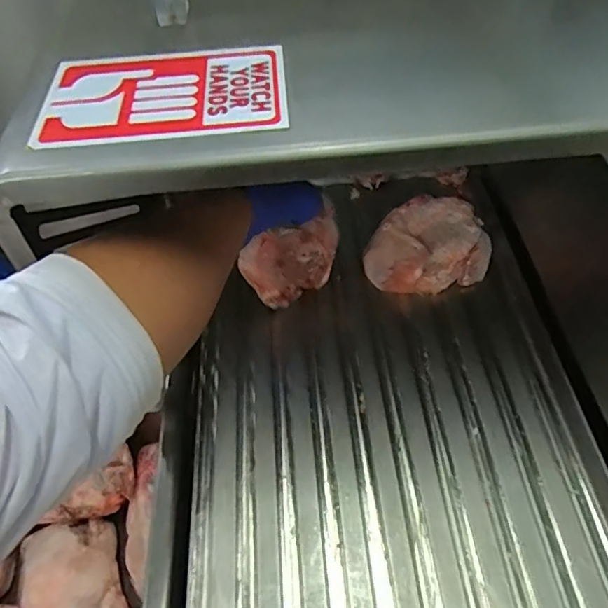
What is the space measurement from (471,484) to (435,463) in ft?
0.127

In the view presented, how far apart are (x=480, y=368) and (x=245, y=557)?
1.043ft

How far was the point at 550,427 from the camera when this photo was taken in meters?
0.542

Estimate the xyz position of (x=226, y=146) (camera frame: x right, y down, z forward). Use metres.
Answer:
(-0.043, -0.088, 0.295)

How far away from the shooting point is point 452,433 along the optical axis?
545mm

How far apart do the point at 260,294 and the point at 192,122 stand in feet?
1.028

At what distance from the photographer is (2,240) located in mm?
325

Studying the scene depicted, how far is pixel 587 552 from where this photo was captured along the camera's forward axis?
47.3 cm

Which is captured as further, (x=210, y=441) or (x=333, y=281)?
(x=333, y=281)

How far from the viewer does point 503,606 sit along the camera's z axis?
448 mm

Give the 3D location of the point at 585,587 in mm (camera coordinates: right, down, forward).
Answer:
(246, 247, 457)

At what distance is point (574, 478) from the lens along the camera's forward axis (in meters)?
0.511

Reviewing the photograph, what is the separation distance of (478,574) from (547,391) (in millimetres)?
208

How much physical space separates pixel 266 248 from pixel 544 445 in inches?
13.82

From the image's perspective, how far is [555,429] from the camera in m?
0.541

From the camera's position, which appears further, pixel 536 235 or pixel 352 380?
pixel 536 235

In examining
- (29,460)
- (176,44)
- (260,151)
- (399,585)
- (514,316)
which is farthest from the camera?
(514,316)

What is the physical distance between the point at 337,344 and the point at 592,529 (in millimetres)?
308

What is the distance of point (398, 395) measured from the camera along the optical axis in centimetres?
57.2

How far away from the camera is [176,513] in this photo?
1.713 feet

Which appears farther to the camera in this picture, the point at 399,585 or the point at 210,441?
the point at 210,441

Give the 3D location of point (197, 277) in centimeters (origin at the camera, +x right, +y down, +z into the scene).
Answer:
(-7.3, -1.8, 35.9)

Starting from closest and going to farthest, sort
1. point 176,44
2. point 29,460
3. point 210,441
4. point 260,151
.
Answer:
point 29,460 → point 260,151 → point 176,44 → point 210,441
